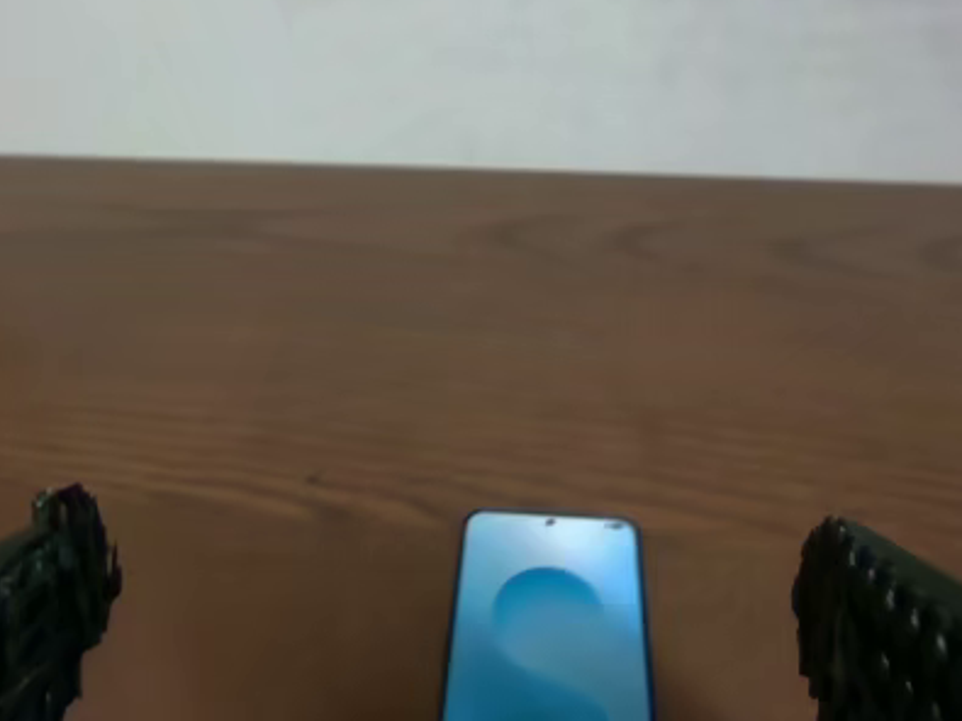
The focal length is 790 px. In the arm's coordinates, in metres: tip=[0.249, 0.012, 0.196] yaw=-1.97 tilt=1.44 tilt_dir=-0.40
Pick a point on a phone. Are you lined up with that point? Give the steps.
Phone: pixel (549, 634)
Going straight down, the gripper lands: below the picture
Offset right in the picture ~ 0.035 m
Offset up in the picture ~ 0.118 m
Picture right, in the arm's axes = (cos(yaw), sin(yaw)) = (cos(-1.97), sin(-1.97)) = (-0.389, -0.921)
Picture up, in the arm's axes = (-sin(yaw), cos(yaw)) = (0.921, -0.389)
Move = offset right * picture right + offset up * picture up = 0.035 * (-0.389, -0.921) + 0.118 * (0.921, -0.389) = (0.095, -0.078) m
Goal = tip + move = (0.249, 0.012) + (0.095, -0.078) = (0.344, -0.066) m
Distance to move = sqrt(0.095**2 + (-0.078)**2) = 0.123 m
Lined up (within 0.02 m)? 0.123 >= 0.02, so no
